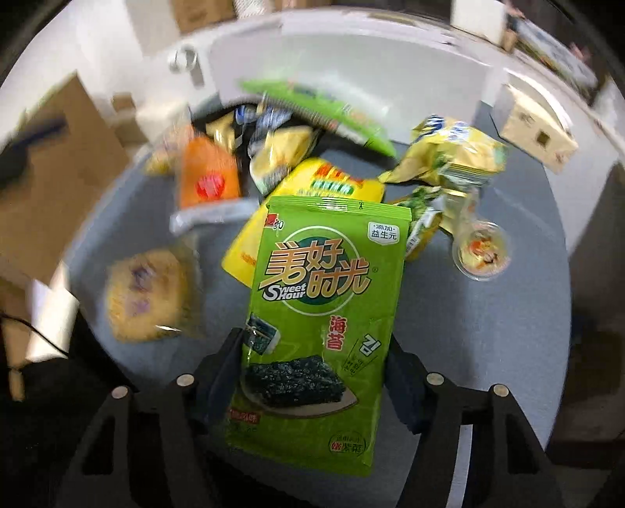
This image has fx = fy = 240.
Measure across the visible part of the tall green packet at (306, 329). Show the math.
Real span ≈ 5.8 cm
Opposite edges: (247, 320), (389, 342)
Span in the image = √((389 − 247)² + (342 − 320)²) = 144 px
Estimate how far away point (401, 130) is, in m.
0.193
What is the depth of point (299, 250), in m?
0.099
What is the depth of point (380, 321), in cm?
9.0
